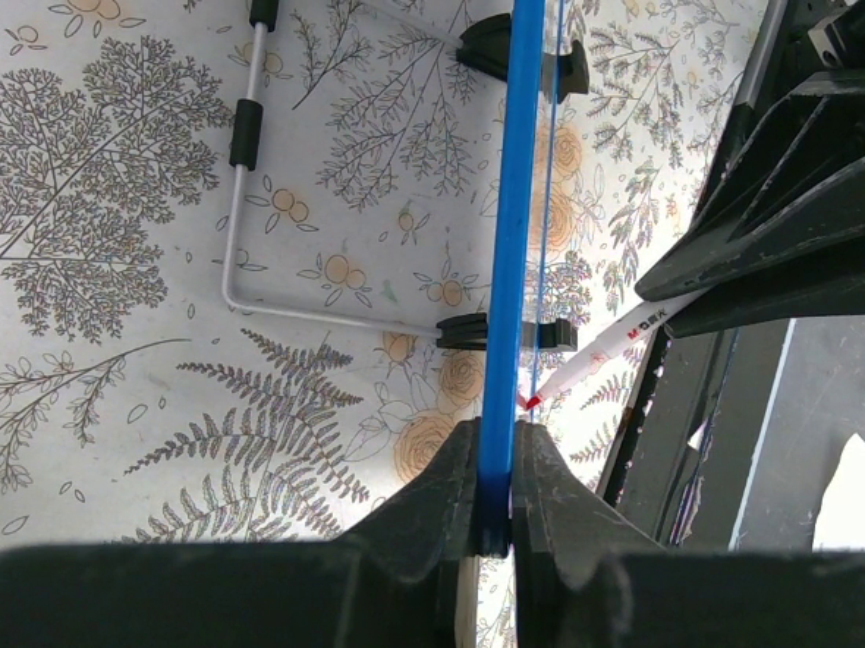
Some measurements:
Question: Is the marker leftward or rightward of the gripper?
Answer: right

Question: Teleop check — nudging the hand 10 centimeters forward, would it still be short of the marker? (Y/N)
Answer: N

